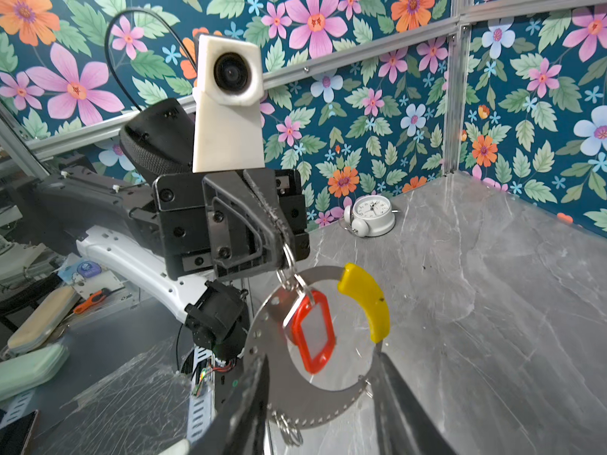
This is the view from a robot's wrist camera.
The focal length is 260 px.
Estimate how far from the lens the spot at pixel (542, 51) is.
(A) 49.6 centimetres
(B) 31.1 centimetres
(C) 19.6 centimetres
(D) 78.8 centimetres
A
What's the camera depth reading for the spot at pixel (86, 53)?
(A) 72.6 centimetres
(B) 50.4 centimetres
B
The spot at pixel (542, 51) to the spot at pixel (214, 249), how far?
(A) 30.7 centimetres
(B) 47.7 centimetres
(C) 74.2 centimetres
C
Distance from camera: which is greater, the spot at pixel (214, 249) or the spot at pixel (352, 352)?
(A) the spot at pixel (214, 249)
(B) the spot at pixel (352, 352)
B
